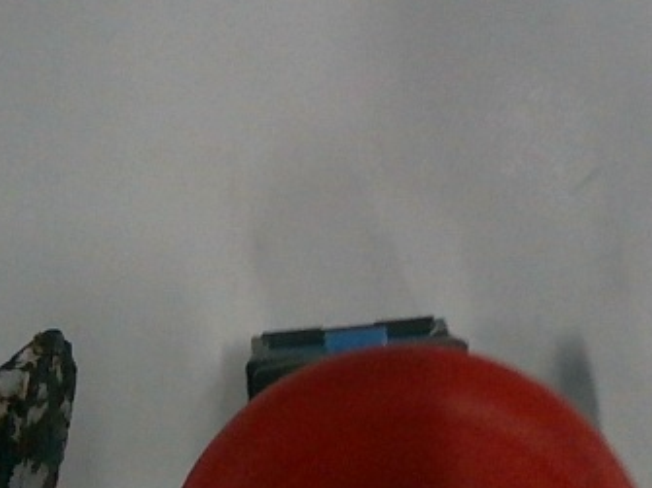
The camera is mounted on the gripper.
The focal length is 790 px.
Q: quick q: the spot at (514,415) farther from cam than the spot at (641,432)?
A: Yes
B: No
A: B
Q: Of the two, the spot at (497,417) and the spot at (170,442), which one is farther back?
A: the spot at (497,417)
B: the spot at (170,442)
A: B
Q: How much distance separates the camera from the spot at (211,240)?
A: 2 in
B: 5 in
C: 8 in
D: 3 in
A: B
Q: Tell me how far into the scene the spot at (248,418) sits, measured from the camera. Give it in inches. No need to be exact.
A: 3 in
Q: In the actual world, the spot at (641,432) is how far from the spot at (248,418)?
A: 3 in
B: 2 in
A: A
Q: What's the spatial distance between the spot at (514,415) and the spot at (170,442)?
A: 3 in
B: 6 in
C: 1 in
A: A
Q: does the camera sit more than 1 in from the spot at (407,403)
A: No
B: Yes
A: B
